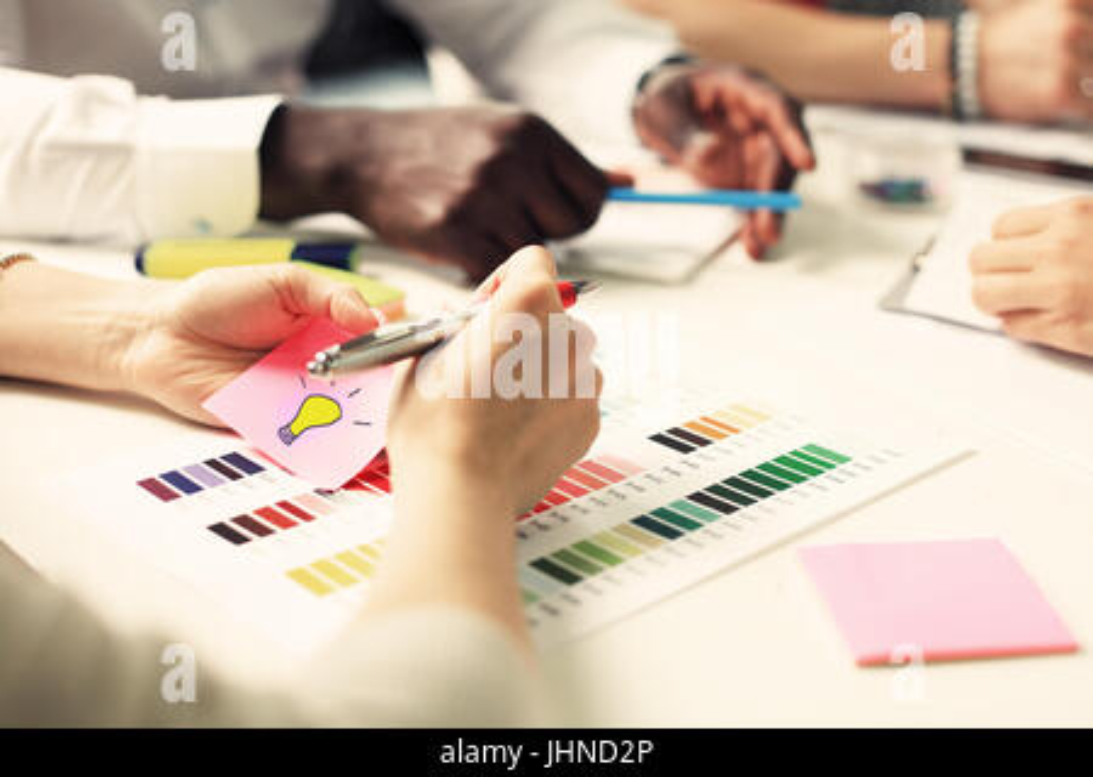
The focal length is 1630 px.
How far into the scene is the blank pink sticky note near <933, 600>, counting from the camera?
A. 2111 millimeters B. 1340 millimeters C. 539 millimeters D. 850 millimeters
C. 539 millimeters

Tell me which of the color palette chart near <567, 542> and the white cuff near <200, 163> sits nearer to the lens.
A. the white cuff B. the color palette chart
B. the color palette chart

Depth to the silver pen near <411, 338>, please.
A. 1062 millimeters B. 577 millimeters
B. 577 millimeters

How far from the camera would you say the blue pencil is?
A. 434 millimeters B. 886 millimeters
B. 886 millimeters

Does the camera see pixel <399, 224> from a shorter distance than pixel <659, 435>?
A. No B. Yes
A. No

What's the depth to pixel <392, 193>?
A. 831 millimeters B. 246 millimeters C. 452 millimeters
A. 831 millimeters

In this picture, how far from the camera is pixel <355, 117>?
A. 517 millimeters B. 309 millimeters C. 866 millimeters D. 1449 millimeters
C. 866 millimeters

